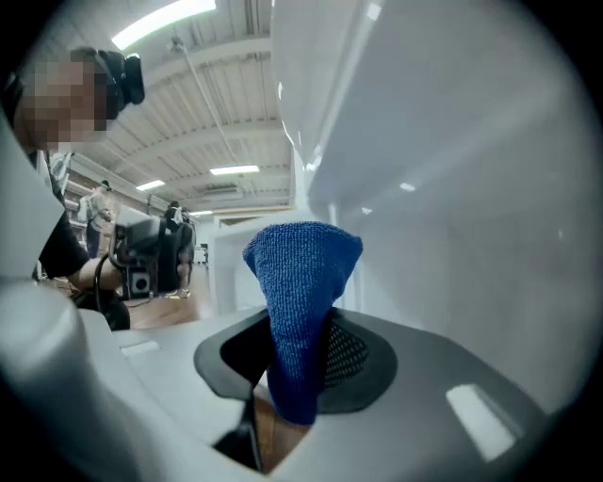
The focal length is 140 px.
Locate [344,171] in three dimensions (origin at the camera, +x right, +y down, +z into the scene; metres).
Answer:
(0.034, -0.054, 0.108)

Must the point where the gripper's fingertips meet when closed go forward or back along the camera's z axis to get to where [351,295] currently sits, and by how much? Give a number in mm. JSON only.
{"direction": "forward", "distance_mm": 40}

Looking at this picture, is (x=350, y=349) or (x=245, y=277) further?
(x=245, y=277)

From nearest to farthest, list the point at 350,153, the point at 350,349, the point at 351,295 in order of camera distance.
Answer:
the point at 350,349 → the point at 350,153 → the point at 351,295

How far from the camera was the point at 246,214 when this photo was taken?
1187mm

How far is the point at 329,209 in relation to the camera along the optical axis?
16.6 cm

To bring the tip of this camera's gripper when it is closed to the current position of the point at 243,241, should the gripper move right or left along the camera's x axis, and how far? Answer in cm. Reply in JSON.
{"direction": "left", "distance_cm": 11.7}

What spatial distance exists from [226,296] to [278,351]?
11.39 inches

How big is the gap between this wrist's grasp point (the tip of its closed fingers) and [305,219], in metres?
0.108

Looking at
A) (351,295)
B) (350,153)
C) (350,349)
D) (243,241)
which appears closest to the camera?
(350,349)

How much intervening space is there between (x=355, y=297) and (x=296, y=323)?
0.100m

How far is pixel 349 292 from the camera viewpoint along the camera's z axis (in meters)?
0.148

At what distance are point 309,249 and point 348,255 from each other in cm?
3.3

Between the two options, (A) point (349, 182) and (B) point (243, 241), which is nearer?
(A) point (349, 182)

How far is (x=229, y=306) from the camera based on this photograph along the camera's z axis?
0.979ft

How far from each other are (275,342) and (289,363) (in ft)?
0.052

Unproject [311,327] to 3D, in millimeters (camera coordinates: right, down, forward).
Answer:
(5, 50, 72)

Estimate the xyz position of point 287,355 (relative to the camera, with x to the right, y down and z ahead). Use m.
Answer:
(-0.008, 0.068, 0.068)

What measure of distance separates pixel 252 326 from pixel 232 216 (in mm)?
1252

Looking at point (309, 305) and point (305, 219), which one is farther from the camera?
point (305, 219)

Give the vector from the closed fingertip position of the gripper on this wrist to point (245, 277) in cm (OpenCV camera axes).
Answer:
(-11.7, 3.2, 18.5)

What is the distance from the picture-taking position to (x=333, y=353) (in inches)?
2.74

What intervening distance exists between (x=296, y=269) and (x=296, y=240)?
0.015 meters

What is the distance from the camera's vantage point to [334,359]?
6.7 centimetres

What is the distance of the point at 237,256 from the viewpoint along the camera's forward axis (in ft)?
1.000

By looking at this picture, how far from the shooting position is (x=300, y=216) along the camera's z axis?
0.614ft

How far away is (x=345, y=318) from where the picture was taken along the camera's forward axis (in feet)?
0.243
